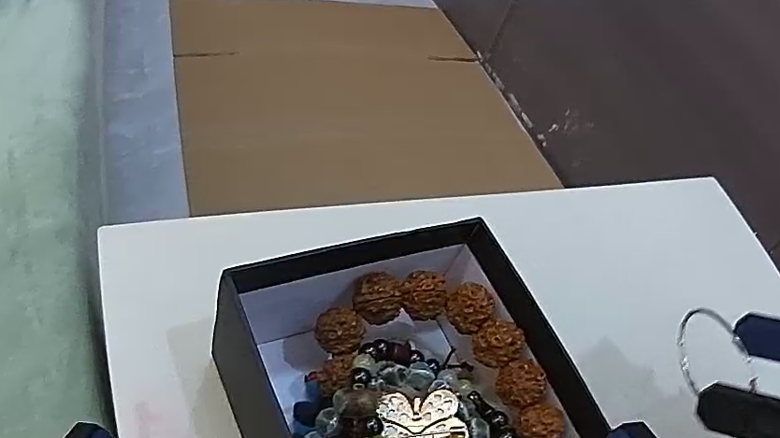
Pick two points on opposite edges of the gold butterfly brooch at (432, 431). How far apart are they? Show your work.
True size ~ 2.9 cm
Edges: (383, 435), (468, 429)
Apparent size = sqrt((468 - 383)**2 + (435 - 429)**2) = 85 px
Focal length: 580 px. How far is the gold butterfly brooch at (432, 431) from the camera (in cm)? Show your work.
Depth = focal length * true size / apparent size = 580 * 2.9 / 85 = 19.8 cm
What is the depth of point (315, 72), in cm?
108.4
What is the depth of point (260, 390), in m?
0.165
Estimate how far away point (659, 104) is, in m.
0.810
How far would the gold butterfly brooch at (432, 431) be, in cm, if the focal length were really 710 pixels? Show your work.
Depth = focal length * true size / apparent size = 710 * 2.9 / 85 = 24.2 cm
